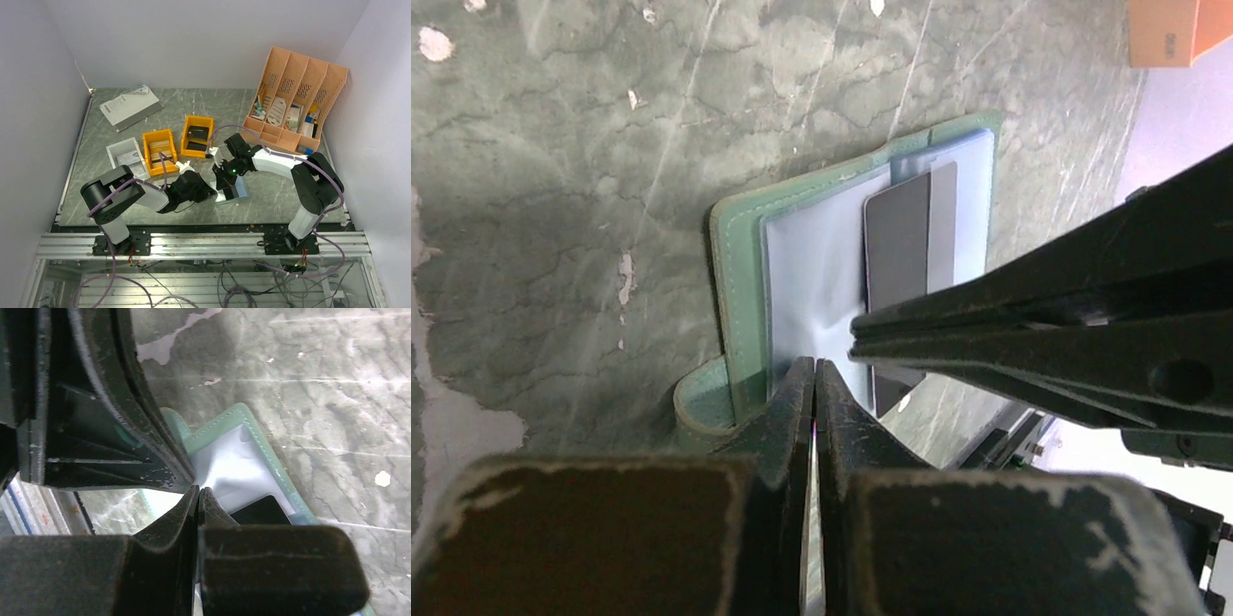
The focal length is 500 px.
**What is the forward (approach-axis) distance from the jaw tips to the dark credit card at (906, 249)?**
Estimated 5.2 cm.

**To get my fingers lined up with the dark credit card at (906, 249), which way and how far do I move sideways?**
Something like 2.9 cm right.

